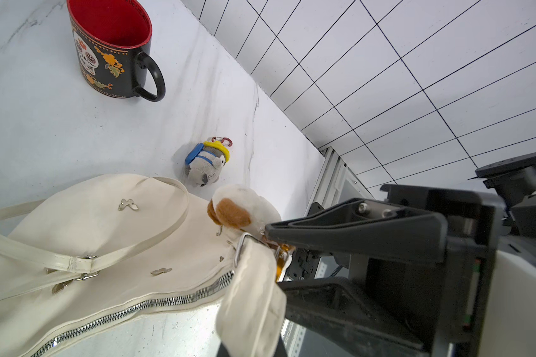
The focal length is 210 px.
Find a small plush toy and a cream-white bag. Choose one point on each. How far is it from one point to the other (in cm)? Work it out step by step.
Small plush toy: pixel (206, 160), depth: about 37.2 cm
Cream-white bag: pixel (3, 323), depth: about 21.5 cm
Gap across the image: about 24.8 cm
Depth gap = 37.2 - 21.5 = 15.7 cm
Total distance = sqrt(gap across the image^2 + depth gap^2) = sqrt(24.8^2 + 15.7^2) = 29.4 cm
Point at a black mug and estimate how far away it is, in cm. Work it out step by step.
Location: (111, 21)
Edge pixels: (78, 56), (150, 40)
Size in pixels = sqrt((150 - 78)^2 + (56 - 40)^2) = 74 px
Actual size: about 10.5 cm
Depth = focal length * actual size / size in pixels = 210 * 10.5 / 74 = 29.8 cm
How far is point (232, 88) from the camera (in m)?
0.518
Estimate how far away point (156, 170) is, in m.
0.377
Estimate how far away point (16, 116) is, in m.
0.297
